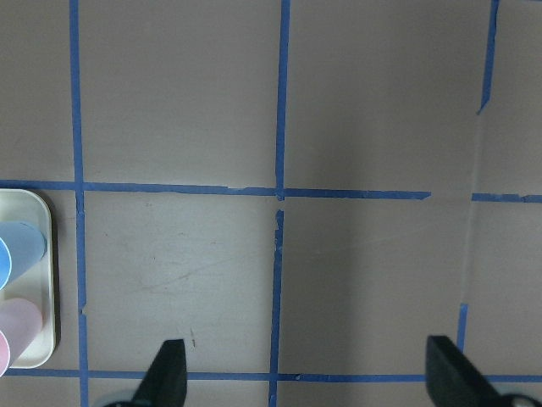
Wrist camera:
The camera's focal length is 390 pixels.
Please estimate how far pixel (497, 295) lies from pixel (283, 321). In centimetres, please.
Approx. 27.7 centimetres
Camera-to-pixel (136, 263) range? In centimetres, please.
Approx. 48.6 centimetres
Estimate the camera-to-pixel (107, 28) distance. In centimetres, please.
Approx. 45.0 centimetres
